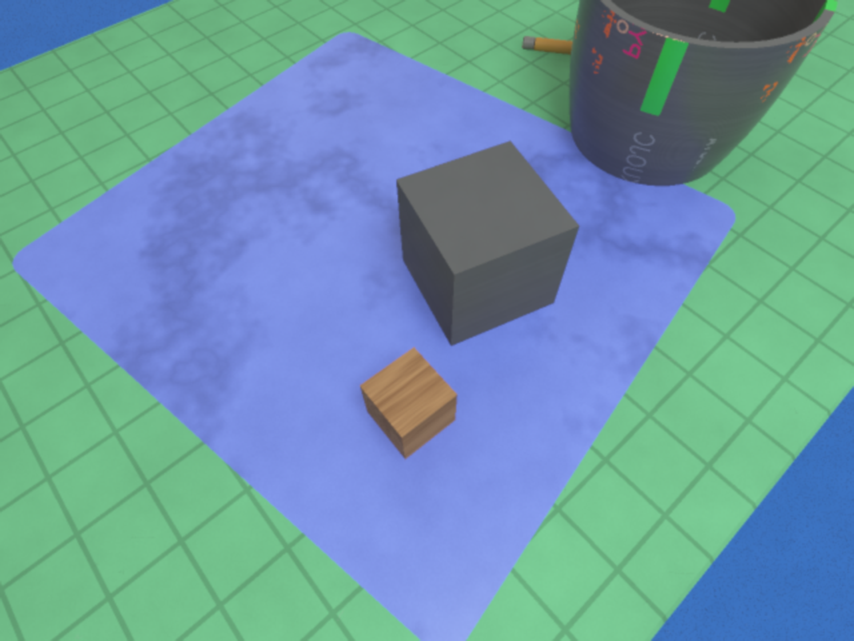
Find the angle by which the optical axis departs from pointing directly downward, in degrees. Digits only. 32
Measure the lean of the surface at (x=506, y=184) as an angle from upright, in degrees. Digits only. 90
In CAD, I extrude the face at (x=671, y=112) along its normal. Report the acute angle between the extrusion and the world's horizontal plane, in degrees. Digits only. 4
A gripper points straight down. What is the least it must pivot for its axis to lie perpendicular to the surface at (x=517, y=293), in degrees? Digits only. 90
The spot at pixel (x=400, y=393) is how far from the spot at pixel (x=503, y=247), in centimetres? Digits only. 7.7
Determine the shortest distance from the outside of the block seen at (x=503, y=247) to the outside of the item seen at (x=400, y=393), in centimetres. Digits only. 2.4
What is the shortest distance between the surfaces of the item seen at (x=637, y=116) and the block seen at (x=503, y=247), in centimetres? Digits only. 7.0
